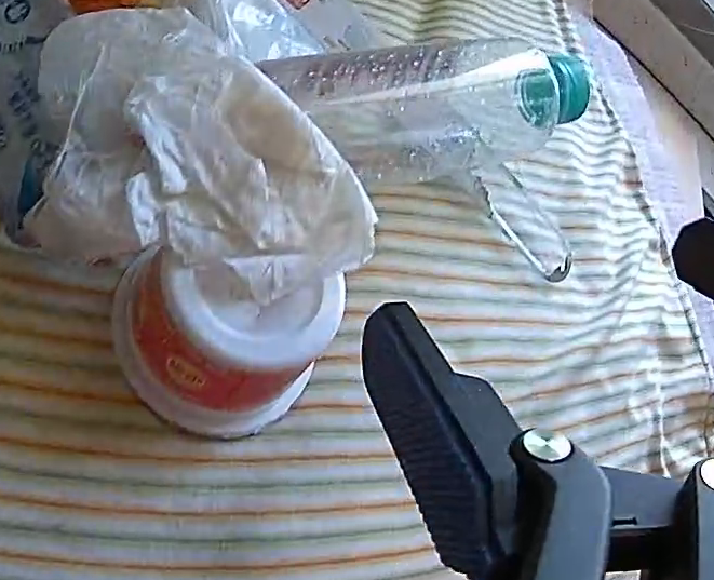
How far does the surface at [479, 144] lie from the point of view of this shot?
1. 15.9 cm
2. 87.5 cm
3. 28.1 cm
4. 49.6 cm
3. 28.1 cm
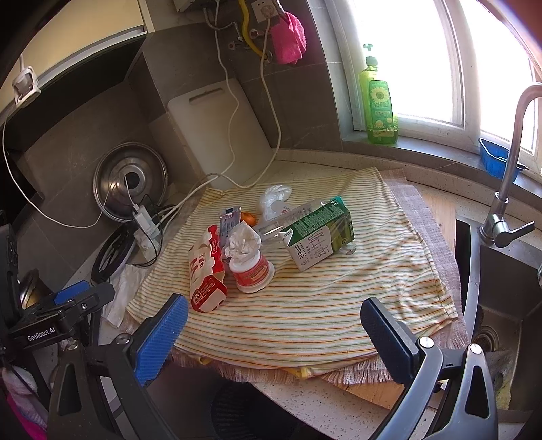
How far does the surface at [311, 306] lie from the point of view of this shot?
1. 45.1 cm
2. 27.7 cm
2. 27.7 cm
